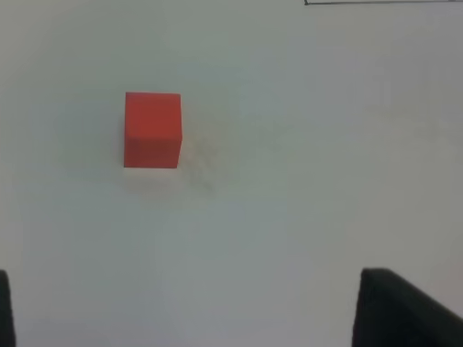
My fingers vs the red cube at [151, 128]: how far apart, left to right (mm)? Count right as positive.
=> -16
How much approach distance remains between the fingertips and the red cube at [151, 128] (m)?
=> 0.22
